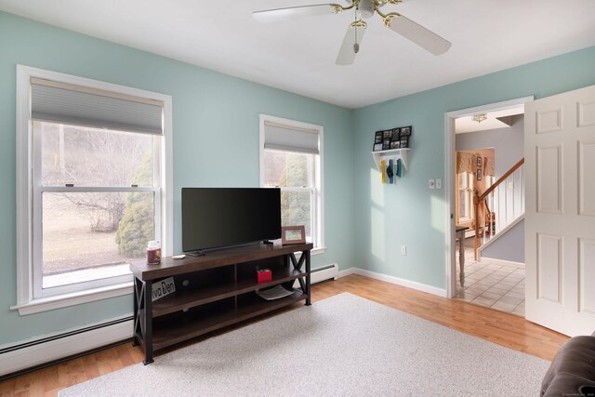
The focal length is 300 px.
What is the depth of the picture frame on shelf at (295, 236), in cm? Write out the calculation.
Edges: (281, 234), (305, 234)
Physical size ≈ 25.6 cm
Apparent size = 305 − 281 = 24 px
Distance = focal length × physical size ÷ apparent size = 300 × 25.6 ÷ 24 = 320.0 cm
